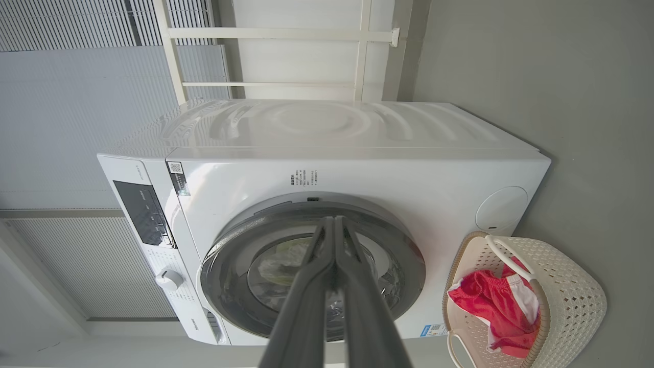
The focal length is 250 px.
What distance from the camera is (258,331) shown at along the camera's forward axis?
2.038ft

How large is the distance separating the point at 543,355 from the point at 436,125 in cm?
48.2

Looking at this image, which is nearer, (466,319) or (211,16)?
(466,319)

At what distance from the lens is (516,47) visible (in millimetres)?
543

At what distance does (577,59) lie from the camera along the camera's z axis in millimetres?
403

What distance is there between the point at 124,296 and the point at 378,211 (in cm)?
232.9

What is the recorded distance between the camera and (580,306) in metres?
0.352

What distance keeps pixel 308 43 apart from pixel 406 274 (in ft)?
3.735

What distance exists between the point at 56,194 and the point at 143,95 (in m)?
0.911

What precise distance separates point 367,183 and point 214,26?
1157 millimetres

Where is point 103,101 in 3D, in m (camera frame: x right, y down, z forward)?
(-1.119, -0.506, 1.202)

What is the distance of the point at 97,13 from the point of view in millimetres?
1025

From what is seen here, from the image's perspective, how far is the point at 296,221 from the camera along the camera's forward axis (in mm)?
435

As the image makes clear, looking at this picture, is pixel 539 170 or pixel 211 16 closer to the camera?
pixel 539 170

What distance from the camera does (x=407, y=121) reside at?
62.0 centimetres

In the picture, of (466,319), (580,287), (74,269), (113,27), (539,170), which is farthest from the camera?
(74,269)

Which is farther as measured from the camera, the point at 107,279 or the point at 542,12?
the point at 107,279

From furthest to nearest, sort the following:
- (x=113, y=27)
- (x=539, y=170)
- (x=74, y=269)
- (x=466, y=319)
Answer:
1. (x=74, y=269)
2. (x=113, y=27)
3. (x=466, y=319)
4. (x=539, y=170)

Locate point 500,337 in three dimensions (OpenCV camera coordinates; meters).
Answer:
(0.331, 0.257, 0.464)

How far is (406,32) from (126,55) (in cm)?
125.9

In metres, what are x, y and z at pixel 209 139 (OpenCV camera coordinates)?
(-0.232, -0.126, 0.490)

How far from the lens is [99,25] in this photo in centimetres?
104.9

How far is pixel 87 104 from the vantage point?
3.934 feet
